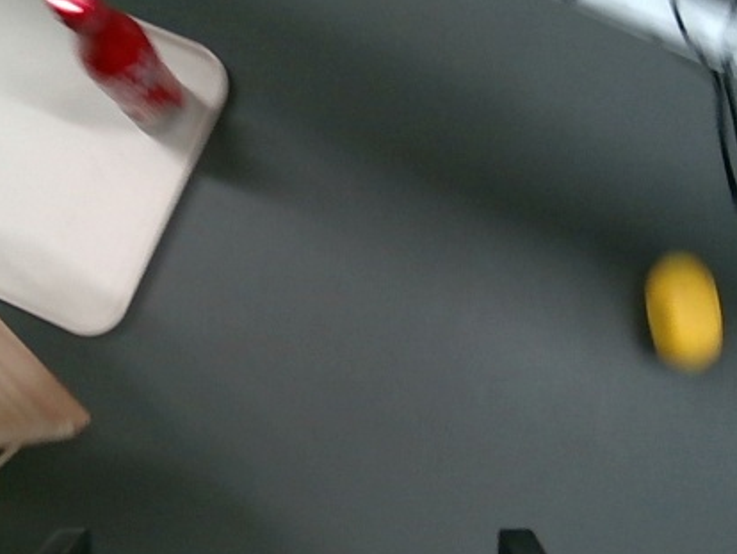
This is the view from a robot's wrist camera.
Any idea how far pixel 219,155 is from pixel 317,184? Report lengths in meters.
Approximately 0.089 m

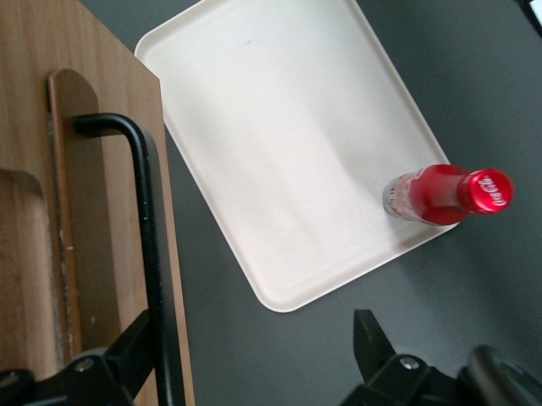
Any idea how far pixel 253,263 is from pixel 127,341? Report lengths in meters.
Approximately 0.292 m

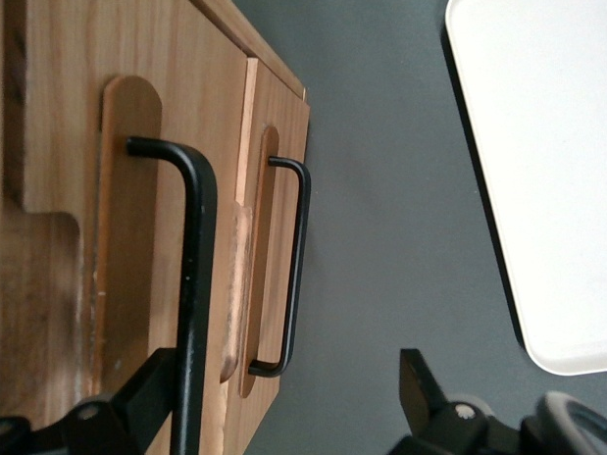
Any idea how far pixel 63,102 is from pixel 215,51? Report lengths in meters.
Approximately 0.102 m

